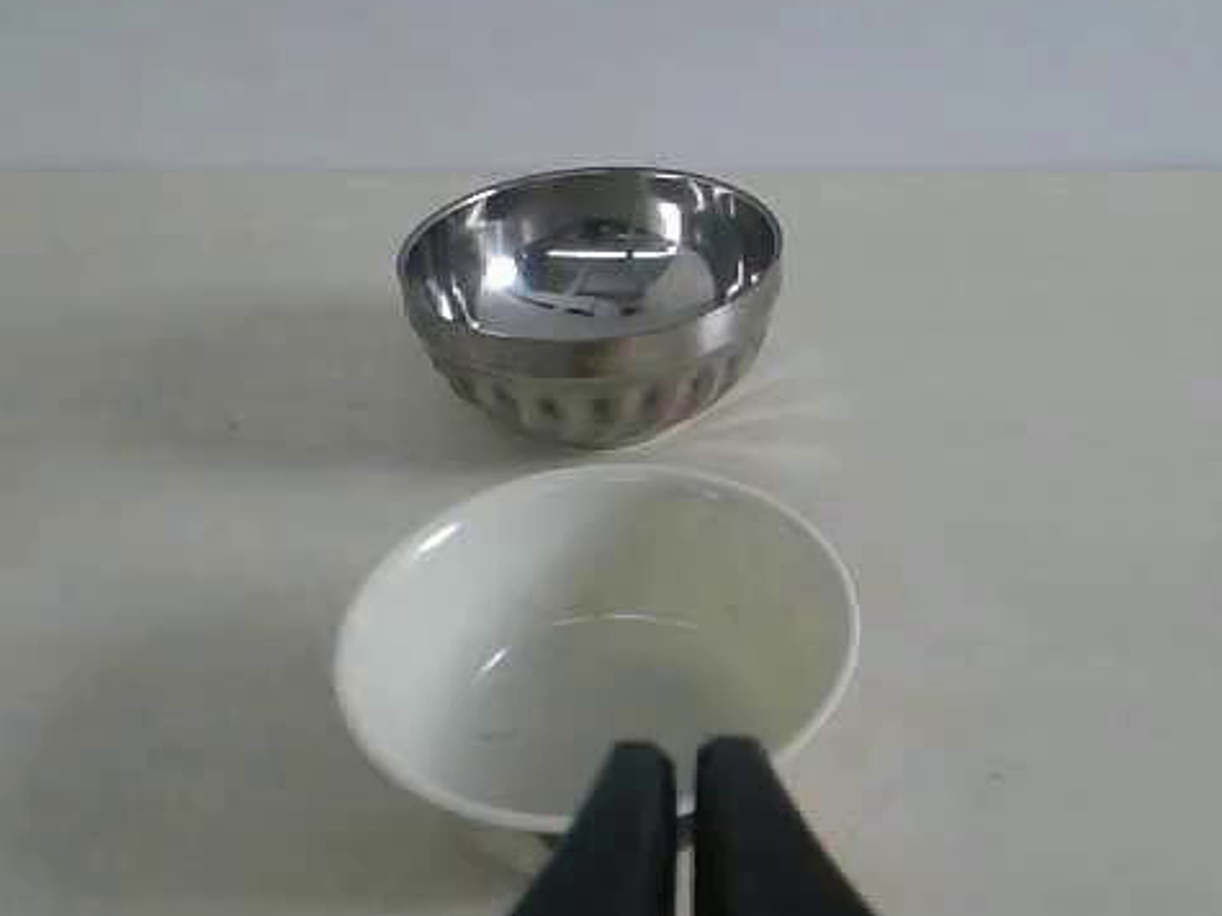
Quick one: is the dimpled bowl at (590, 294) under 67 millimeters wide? no
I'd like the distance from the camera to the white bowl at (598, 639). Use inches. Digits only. 14.8
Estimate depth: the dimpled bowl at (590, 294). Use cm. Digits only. 49.6
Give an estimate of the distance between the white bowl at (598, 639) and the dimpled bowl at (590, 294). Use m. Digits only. 0.171
